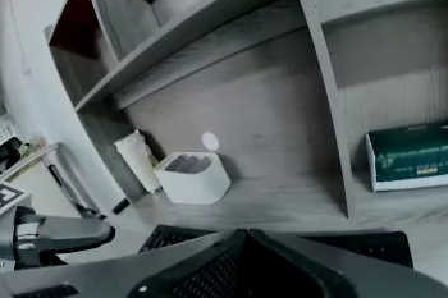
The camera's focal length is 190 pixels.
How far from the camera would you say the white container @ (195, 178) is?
Approximately 410 mm.
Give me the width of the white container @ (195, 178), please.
About 129 mm across.
